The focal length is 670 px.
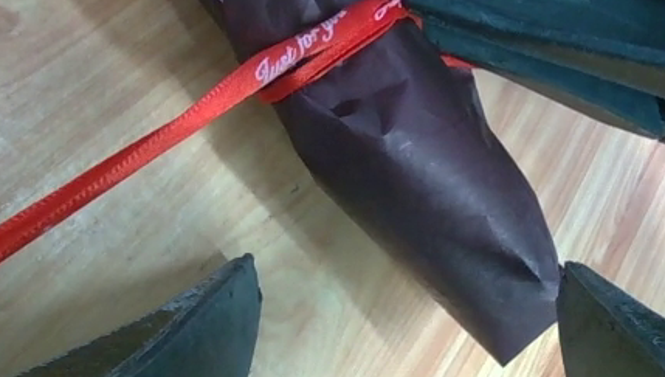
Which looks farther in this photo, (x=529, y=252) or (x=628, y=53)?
(x=529, y=252)

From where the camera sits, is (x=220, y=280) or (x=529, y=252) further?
(x=529, y=252)

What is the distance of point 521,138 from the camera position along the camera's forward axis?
0.23m

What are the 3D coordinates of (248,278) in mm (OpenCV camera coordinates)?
(-17, 19, 141)

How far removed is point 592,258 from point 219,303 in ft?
0.62

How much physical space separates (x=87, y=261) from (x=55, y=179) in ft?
0.06

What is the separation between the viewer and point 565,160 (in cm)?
24.5

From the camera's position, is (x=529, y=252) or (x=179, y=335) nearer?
(x=179, y=335)

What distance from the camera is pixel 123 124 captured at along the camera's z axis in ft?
0.46

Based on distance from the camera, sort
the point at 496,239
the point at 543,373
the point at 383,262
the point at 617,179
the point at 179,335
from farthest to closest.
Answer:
the point at 617,179, the point at 543,373, the point at 383,262, the point at 496,239, the point at 179,335

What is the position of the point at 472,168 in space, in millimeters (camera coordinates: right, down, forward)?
(32, -5, 152)

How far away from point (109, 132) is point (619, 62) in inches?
4.21

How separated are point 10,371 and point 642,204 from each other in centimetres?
25.6

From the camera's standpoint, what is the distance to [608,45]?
0.14 metres

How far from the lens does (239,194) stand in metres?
0.16

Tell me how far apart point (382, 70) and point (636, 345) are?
0.08 meters

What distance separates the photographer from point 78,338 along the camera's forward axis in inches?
5.27

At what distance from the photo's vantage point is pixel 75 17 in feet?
0.44

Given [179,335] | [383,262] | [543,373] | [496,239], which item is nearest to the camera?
[179,335]

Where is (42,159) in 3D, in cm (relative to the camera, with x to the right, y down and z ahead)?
(-5.2, -0.5, 13.0)

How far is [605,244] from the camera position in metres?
0.27

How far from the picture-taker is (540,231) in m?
0.16

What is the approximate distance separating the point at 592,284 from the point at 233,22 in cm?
8.4
